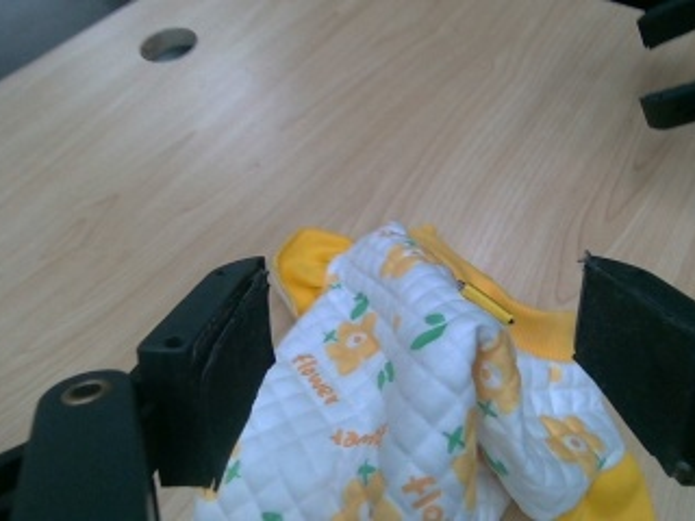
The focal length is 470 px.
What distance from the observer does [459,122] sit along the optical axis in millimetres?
329

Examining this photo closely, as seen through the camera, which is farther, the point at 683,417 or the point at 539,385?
the point at 539,385

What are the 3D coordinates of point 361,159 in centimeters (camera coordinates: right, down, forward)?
(1.0, -6.8, 31.9)

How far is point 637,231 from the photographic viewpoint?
26.8 centimetres

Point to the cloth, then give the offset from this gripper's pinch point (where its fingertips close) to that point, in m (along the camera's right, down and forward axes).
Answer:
[405,400], offset (0.002, 0.039, 0.041)

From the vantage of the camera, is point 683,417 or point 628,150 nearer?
point 683,417

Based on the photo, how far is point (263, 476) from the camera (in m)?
0.17

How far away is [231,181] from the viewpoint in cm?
32.0

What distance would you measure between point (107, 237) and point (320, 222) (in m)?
0.14

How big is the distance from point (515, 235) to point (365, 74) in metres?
0.18

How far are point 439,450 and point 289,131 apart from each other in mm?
258

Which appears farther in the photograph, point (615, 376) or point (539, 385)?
point (539, 385)

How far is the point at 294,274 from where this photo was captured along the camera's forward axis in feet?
0.84

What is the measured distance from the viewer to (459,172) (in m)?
0.30

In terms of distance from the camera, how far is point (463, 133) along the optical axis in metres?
0.32

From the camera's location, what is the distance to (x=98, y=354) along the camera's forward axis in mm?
263

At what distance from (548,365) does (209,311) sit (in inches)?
6.81

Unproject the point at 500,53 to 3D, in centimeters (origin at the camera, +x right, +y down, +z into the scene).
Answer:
(12.1, -16.5, 36.6)
